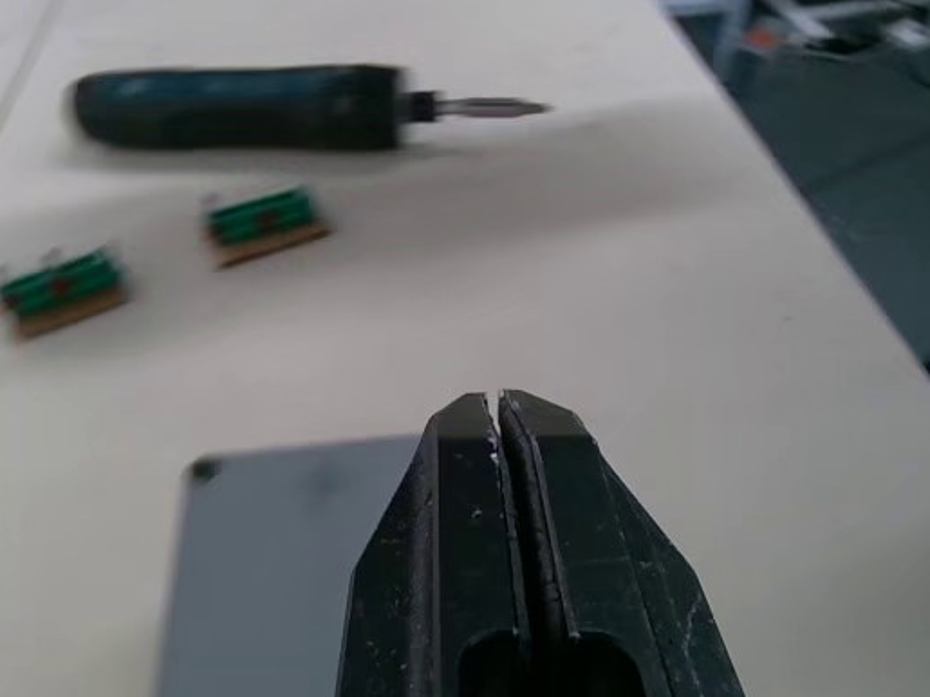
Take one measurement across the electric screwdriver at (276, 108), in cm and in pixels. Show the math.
True size ≈ 23.3 cm
Opposite edges: (73, 108), (548, 108)
Size in pixels = 548 - 73 = 475 px
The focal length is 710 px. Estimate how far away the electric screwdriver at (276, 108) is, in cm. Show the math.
Depth = focal length · true size / size in pixels = 710 · 23.3 / 475 = 34.8 cm
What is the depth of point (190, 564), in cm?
15.4
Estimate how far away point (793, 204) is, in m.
0.31
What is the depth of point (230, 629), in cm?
14.4
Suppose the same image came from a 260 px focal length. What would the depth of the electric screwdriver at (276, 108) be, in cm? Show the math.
Depth = focal length · true size / size in pixels = 260 · 23.3 / 475 = 12.8 cm
